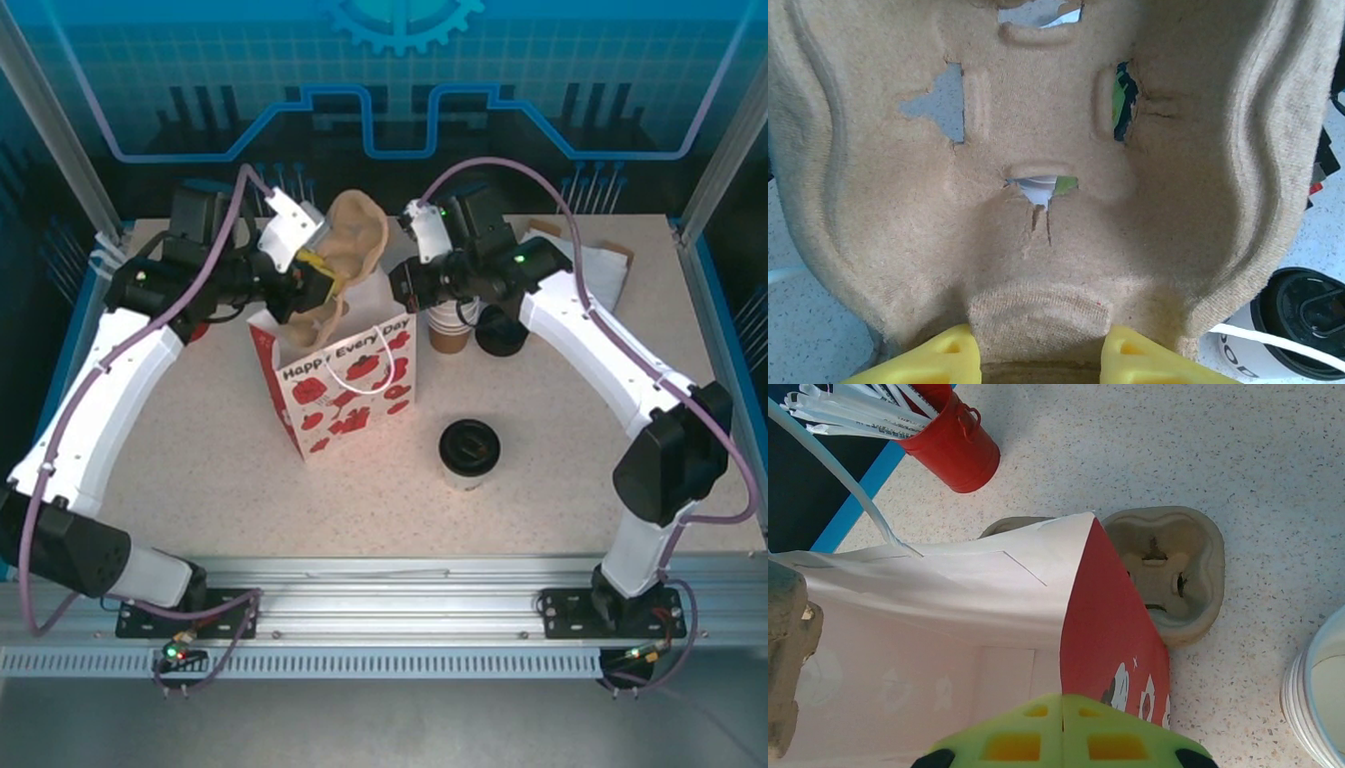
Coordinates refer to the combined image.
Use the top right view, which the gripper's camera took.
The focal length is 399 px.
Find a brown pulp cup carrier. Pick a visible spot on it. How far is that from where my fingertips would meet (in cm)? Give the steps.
Where the fingertips would meet: pixel (1041, 352), depth ≈ 9.3 cm
Brown pulp cup carrier: pixel (1035, 136), depth ≈ 10.6 cm
Forward = object depth - fingertip depth = 10.6 - 9.3 = 1.3 cm
Right of the fingertips ≈ -0.1 cm
Down from the fingertips ≈ -5.3 cm
Total distance = sqrt(forward^2 + right^2 + down^2) = sqrt(1.3^2 + (-0.1)^2 + (-5.3)^2) = 5.5 cm
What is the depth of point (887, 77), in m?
0.084
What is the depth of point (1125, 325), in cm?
9.0
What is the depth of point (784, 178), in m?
0.076
